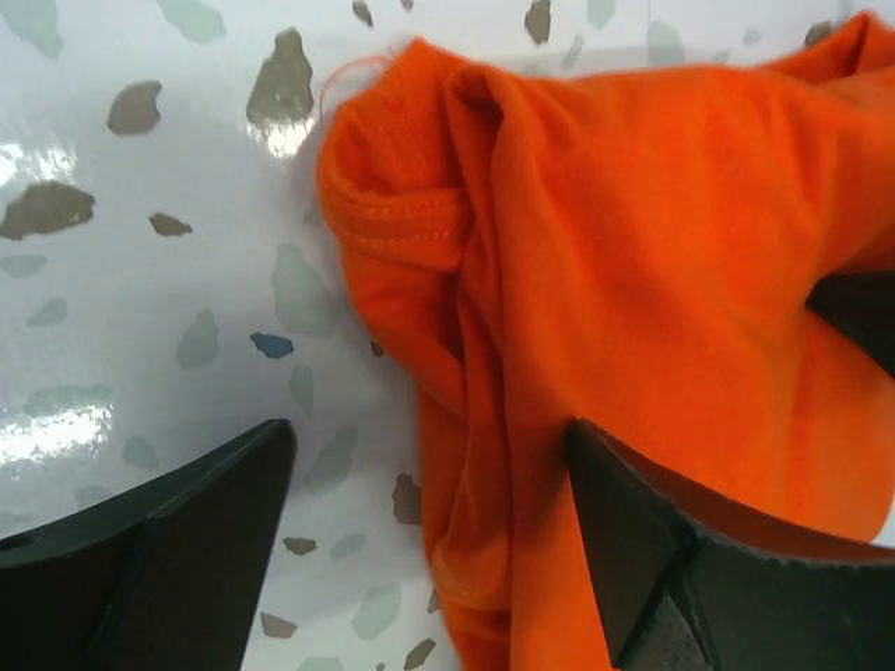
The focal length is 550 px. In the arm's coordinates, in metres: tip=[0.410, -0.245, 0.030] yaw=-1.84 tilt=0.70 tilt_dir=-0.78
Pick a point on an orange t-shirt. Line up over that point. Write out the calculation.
Orange t-shirt: at (602, 248)
Where the gripper would land: (406, 408)
Offset right in the image ≈ 0.042 m
Offset up in the image ≈ 0.049 m
Image right, in the arm's axes = (cos(yaw), sin(yaw)) = (cos(-1.84), sin(-1.84)) = (-0.266, -0.964)
Image up, in the arm's axes = (-sin(yaw), cos(yaw)) = (0.964, -0.266)
Move = offset right × image right + offset up × image up = 0.042 × (-0.266, -0.964) + 0.049 × (0.964, -0.266) = (0.036, -0.054) m
Target = tip + move = (0.410, -0.245) + (0.036, -0.054) = (0.446, -0.299) m
Length of the move = √(0.036² + (-0.054)²) = 0.065 m
Lined up before moving (within 0.02 m)? 0.065 ≥ 0.02, so no
